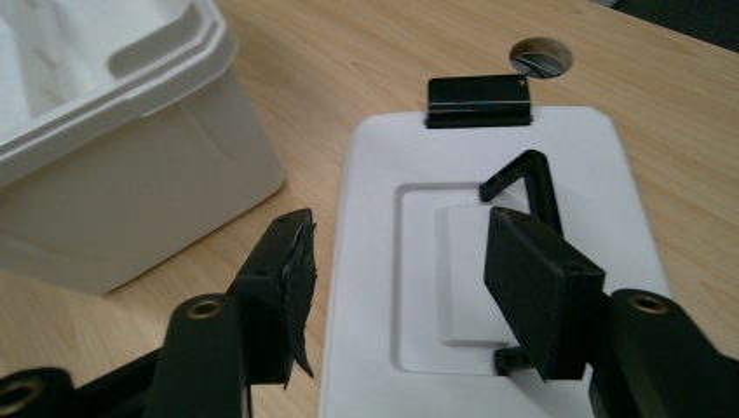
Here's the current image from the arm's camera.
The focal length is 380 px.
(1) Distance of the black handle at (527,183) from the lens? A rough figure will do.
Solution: 190 millimeters
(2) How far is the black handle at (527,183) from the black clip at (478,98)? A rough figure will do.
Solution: 81 millimeters
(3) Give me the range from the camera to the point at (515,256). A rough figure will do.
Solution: 86 millimeters
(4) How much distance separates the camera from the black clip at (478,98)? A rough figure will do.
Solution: 245 millimeters
